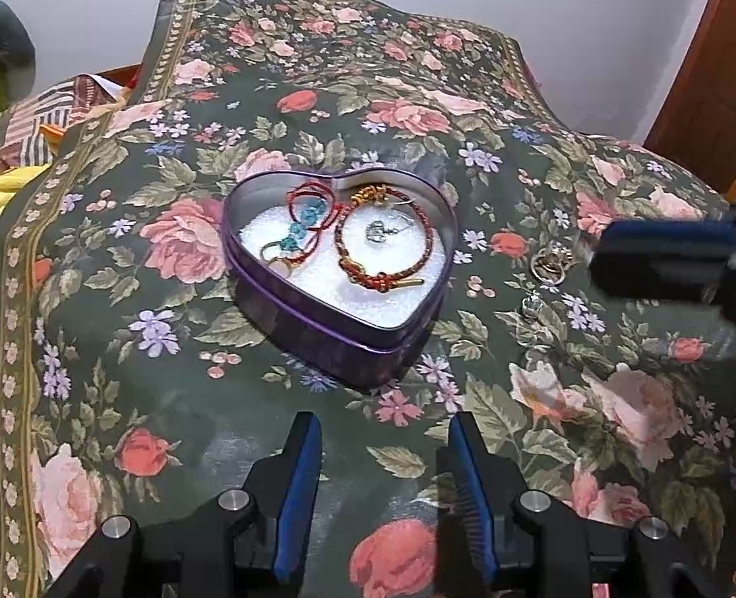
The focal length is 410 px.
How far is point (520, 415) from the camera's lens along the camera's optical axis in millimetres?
147

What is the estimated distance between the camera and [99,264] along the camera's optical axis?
16.4 cm

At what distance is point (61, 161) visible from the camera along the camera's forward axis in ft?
0.74

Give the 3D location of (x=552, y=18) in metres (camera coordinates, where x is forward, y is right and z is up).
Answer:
(1.314, 0.778, 1.243)

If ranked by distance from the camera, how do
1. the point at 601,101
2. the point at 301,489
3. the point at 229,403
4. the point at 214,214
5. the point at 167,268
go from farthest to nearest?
the point at 601,101, the point at 214,214, the point at 167,268, the point at 229,403, the point at 301,489

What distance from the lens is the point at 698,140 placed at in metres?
1.42

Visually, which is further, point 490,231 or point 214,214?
point 490,231

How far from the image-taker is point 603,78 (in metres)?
1.58

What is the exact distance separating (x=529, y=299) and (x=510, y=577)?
0.15 metres

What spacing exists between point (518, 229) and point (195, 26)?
1.913 feet

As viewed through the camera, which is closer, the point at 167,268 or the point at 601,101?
the point at 167,268

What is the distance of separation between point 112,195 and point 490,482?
0.762ft

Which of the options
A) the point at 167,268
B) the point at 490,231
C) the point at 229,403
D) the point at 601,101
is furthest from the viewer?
the point at 601,101

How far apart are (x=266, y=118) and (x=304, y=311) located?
179 mm

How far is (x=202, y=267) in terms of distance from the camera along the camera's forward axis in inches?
6.91

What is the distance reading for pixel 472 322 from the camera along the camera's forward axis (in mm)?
177

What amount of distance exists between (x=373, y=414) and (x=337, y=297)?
1.72 inches

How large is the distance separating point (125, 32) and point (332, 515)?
1.64m

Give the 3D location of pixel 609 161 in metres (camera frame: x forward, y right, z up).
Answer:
(0.293, 0.208, 0.123)

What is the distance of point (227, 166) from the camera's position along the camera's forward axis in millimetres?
226

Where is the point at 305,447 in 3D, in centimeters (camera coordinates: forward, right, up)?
(9.9, -1.7, -3.8)

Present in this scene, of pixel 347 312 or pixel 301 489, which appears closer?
pixel 301 489

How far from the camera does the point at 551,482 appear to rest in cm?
12.5
